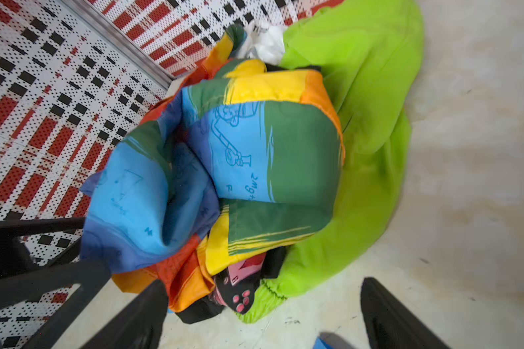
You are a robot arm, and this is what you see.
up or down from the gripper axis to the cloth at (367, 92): up
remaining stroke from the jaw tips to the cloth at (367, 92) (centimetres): 16.2
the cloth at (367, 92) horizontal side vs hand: right
